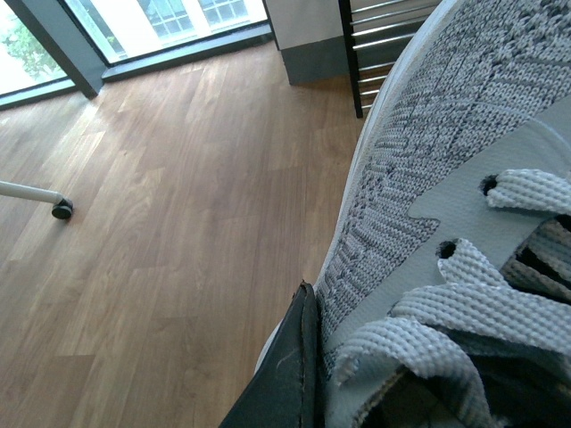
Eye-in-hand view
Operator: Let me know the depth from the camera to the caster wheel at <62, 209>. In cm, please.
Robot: 97.7
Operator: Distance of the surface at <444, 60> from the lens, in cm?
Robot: 8.7
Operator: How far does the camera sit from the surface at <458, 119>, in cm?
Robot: 7.5
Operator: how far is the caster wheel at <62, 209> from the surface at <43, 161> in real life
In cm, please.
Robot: 35.7
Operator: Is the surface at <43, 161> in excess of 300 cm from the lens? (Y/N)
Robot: N
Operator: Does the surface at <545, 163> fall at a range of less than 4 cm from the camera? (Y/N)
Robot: N
